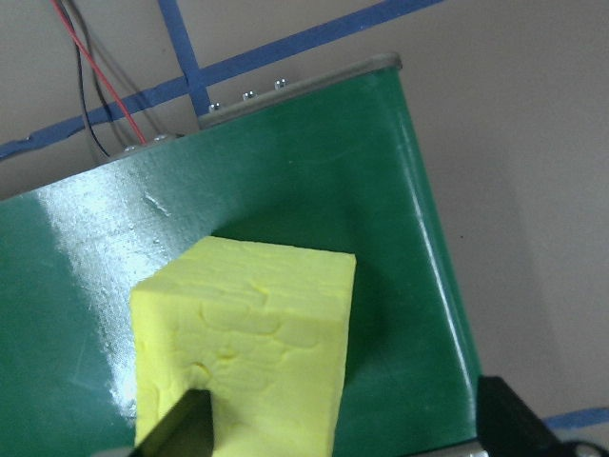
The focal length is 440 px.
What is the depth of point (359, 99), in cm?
15.9
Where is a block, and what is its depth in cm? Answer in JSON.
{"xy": [243, 347], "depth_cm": 12.8}
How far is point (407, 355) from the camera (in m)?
0.17
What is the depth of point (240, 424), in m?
0.13
